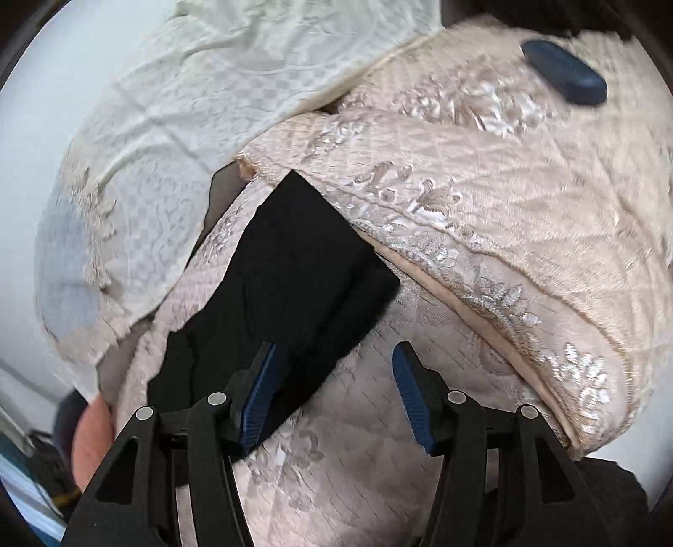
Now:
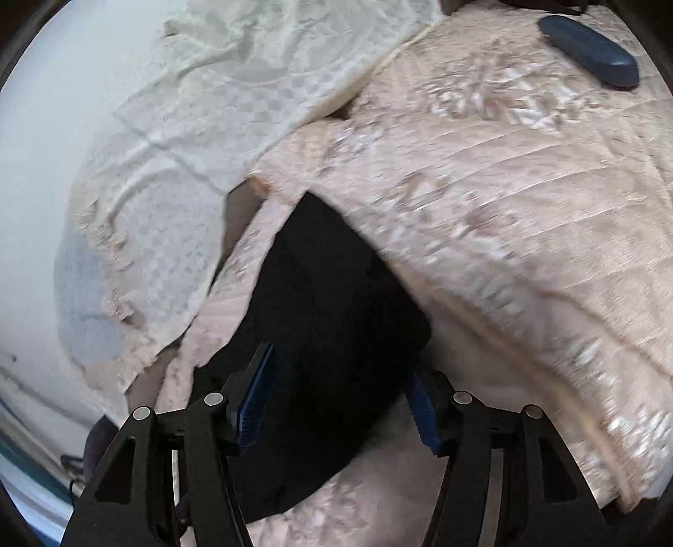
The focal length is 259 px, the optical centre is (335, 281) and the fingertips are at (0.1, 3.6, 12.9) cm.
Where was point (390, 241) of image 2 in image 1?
[358, 214]
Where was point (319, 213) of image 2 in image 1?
[300, 190]
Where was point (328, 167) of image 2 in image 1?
[312, 154]
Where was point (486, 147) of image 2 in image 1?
[447, 145]
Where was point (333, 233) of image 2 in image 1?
[314, 209]
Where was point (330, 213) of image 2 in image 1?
[310, 190]
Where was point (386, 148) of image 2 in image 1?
[364, 142]
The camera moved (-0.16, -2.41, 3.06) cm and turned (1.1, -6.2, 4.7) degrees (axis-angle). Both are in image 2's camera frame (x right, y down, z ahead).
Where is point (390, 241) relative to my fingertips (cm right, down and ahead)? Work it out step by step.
Match in image 1: (358, 214)
Lens distortion: small
Without the rotation = (358, 214) rotated by (-1.1, 6.2, -4.7) degrees = (381, 216)
Disparity in y = 216 - 241 = -25 px
Pixels from centre = 216 - 281 = -65 px
Depth = (focal length * move down - pixels from centre * move ahead) / disparity = (259 * (-2.41) - (-65) * 3.06) / (-25) = (-624.19 - (-198.9)) / (-25) = -425.29 / (-25) = 17.0 cm
Right of the camera = (x - centre x) * depth / focal length = (390 - 335) * 17.0 / 259 = 3.6 cm
Down from the camera = (y - centre y) * depth / focal length = (241 - 281) * 17.0 / 259 = -2.6 cm
Offset = (right, down, depth) - fingertips = (3.6, -2.6, 17.0) - (0.1, 3.6, 12.9) = (3.5, -6.2, 4.1) cm
Between the fingers? no
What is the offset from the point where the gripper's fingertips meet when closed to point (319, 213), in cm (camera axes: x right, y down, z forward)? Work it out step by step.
Match in image 1: (300, 190)
Lens distortion: too large to triangulate
Depth by eye: about 20.1 cm
Right of the camera = (x - centre x) * depth / focal length = (319 - 335) * 20.1 / 259 = -1.2 cm
Down from the camera = (y - centre y) * depth / focal length = (213 - 281) * 20.1 / 259 = -5.3 cm
Offset = (right, down, depth) - fingertips = (-1.2, -5.3, 20.1) - (0.1, 3.6, 12.9) = (-1.3, -8.9, 7.2) cm
Between the fingers? no
